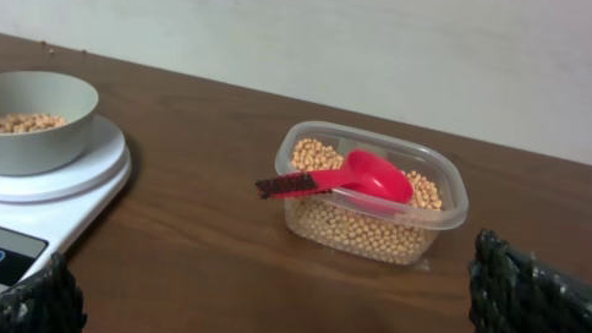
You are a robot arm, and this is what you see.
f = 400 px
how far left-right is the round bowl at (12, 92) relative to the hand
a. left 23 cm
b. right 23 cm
a

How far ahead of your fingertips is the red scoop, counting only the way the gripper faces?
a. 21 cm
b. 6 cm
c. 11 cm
a

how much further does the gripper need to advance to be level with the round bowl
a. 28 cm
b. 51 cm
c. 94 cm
a

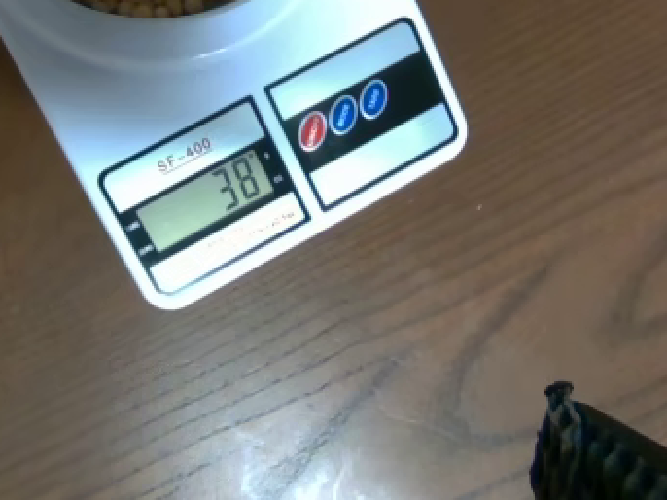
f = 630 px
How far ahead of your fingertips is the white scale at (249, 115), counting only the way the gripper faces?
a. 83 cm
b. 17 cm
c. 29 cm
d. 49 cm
b

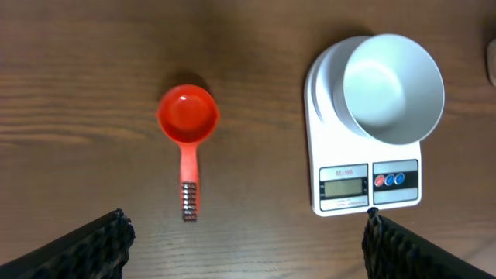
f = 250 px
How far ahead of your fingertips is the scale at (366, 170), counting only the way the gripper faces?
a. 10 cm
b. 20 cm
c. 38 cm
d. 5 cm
b

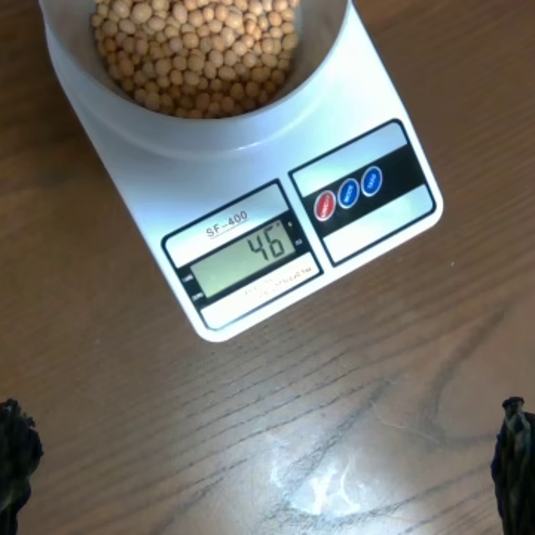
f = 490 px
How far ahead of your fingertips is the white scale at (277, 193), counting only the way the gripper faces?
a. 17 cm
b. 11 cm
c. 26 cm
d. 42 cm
a

